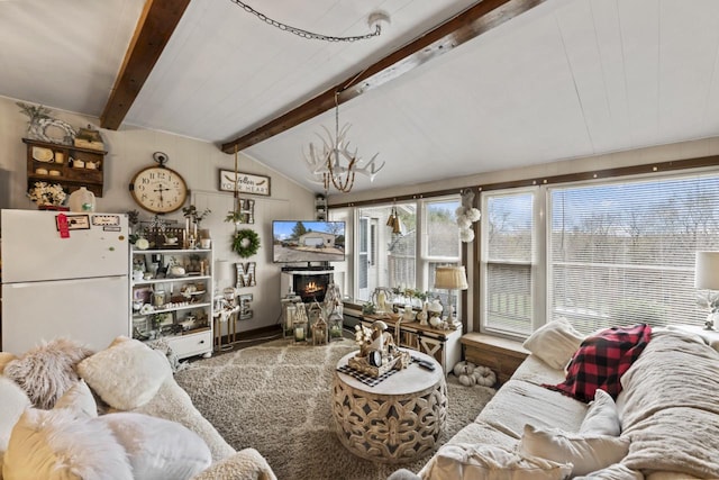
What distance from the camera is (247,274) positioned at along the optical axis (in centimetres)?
447

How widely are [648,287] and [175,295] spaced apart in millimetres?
4988

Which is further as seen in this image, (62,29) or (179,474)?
(62,29)

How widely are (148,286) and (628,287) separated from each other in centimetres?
503

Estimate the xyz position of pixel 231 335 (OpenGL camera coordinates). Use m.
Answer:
(-1.83, -1.37, -4.25)

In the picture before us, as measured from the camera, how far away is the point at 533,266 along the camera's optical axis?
3.14m

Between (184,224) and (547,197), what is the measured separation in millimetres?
4340

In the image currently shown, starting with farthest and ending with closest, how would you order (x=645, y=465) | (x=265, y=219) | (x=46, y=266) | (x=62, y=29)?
(x=265, y=219) → (x=46, y=266) → (x=62, y=29) → (x=645, y=465)

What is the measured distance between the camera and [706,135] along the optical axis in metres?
2.26

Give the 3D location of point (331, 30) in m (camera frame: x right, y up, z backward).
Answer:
(-0.17, 1.31, -1.85)

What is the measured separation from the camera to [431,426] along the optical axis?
198 cm

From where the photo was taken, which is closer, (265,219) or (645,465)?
(645,465)

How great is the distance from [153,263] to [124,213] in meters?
0.68

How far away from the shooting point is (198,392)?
2.80 metres

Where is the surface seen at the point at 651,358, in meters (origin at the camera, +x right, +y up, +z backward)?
(1.61, -0.65, -1.63)

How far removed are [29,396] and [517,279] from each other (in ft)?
12.5

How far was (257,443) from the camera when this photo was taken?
83.6 inches

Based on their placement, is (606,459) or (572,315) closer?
(606,459)

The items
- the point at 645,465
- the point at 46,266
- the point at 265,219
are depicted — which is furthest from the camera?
the point at 265,219

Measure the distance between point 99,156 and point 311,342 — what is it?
11.0 ft

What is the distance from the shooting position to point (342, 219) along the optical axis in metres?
5.21

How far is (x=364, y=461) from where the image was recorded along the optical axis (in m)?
1.96

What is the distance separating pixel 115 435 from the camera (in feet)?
3.36
